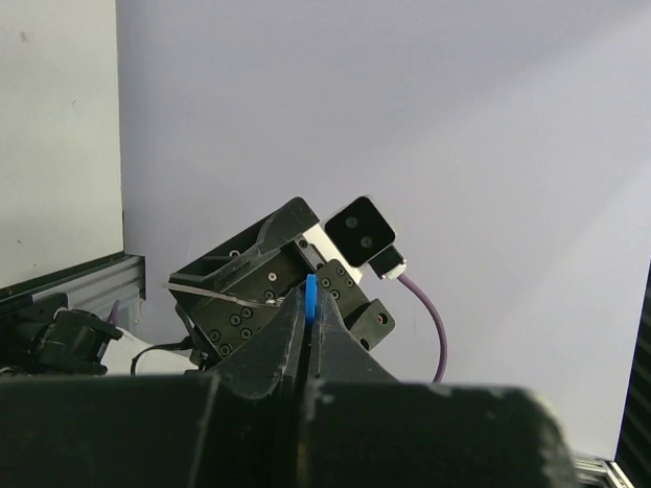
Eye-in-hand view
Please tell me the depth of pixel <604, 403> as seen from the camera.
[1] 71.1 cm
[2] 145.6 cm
1
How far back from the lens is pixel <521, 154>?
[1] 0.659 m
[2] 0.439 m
1
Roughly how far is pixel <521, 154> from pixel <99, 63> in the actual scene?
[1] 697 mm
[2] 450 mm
1
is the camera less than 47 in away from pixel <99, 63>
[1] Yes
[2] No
1
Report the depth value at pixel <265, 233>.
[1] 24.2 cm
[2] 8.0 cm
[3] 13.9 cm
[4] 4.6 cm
1
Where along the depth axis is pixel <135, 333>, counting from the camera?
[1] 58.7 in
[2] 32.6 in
2
